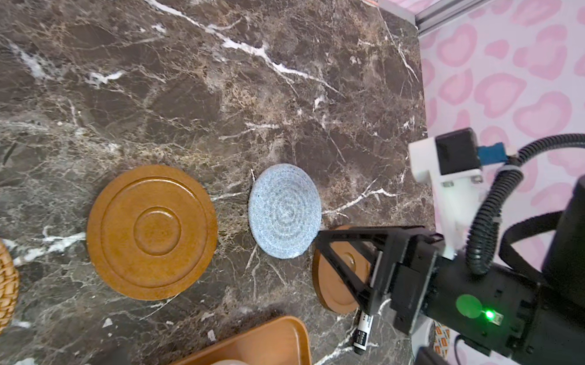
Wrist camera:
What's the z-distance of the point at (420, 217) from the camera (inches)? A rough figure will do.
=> 22 in
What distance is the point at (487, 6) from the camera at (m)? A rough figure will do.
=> 0.58 m
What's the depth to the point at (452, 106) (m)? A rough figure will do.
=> 0.63 m
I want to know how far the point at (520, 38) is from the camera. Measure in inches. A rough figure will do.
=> 22 in
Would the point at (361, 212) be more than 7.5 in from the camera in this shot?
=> Yes
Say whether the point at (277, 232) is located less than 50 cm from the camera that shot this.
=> Yes
